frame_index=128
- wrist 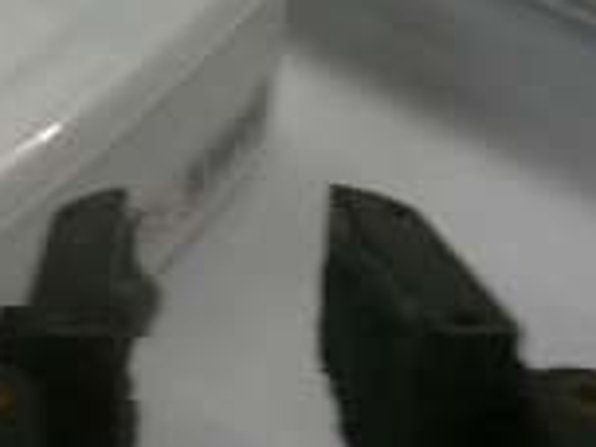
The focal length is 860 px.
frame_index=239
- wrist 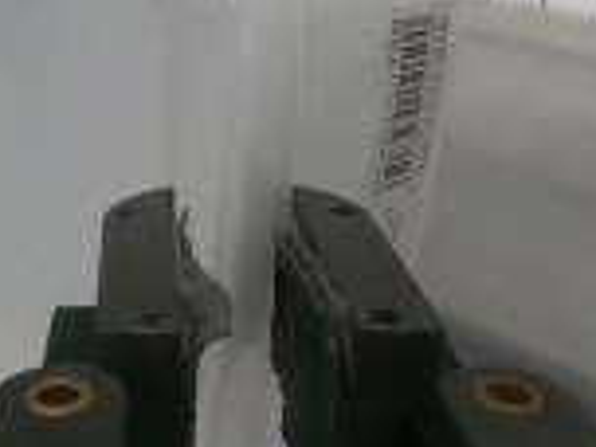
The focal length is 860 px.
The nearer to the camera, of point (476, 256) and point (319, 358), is point (319, 358).
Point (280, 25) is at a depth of 0.101 m.
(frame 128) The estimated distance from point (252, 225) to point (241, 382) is 0.035 m.
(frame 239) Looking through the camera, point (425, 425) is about 0.075 m away.
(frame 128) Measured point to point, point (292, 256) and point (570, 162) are 0.063 m apart.
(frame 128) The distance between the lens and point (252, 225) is 0.179 m.
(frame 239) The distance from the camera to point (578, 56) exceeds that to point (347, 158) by 0.233 m.
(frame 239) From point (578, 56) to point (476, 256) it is 0.106 m.
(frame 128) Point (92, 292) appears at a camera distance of 0.080 m.
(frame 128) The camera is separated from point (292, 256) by 0.176 m.
